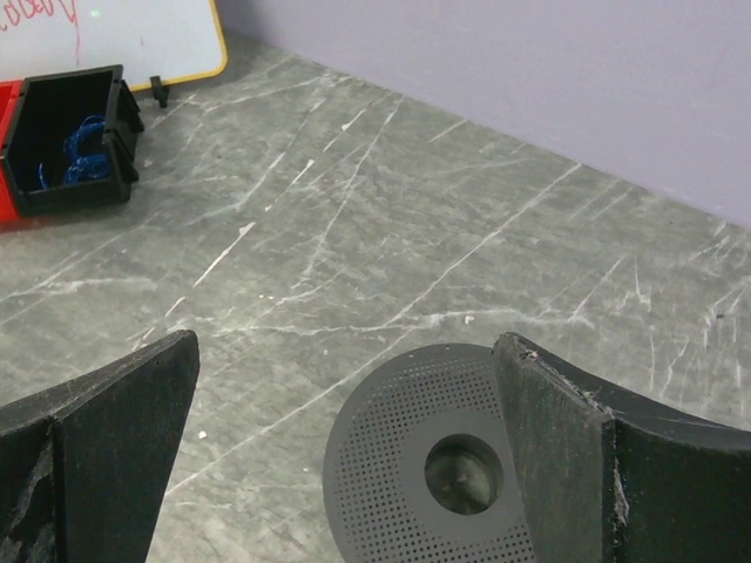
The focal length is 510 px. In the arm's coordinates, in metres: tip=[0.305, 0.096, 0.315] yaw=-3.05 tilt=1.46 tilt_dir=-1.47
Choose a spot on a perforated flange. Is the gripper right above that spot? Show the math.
Perforated flange: pixel (423, 401)
Going straight down, the gripper lands at: (377, 500)
Error right in the picture: about 0.036 m
Error up in the picture: about 0.070 m
Picture right, in the arm's axes = (cos(yaw), sin(yaw)) = (cos(-3.05), sin(-3.05)) = (-0.996, -0.091)
Picture up, in the arm's axes = (-sin(yaw), cos(yaw)) = (0.091, -0.996)
Move = error right * picture right + error up * picture up = 0.036 * (-0.996, -0.091) + 0.070 * (0.091, -0.996) = (-0.029, -0.073) m
Goal = tip + move = (0.305, 0.096) + (-0.029, -0.073) = (0.276, 0.023) m
Distance to move = sqrt((-0.029)^2 + (-0.073)^2) = 0.079 m
Lined up (within 0.02 m)? 0.079 >= 0.02, so no
